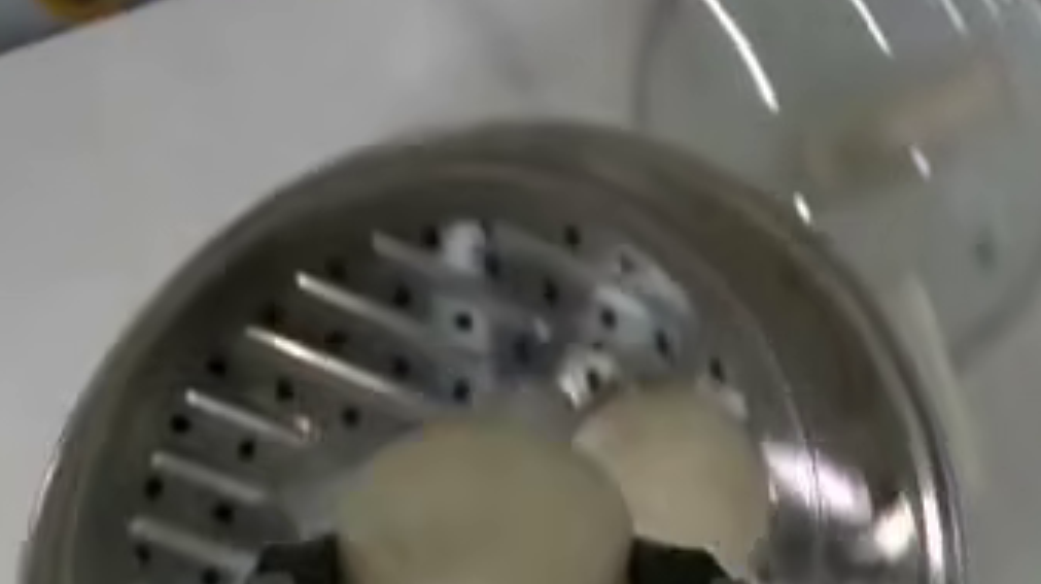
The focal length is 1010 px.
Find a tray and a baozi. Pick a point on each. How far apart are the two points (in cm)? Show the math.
Tray: pixel (332, 372), depth ≈ 34.6 cm
Baozi: pixel (696, 458), depth ≈ 35.1 cm
Gap in the image plane ≈ 13.0 cm
Depth gap = 35.1 - 34.6 = 0.5 cm
Distance = √(gap in the image plane² + depth gap²) = √(13.0² + 0.5²) = 13.0 cm
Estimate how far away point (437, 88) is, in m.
0.51
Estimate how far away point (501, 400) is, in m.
0.36
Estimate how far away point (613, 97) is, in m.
0.53
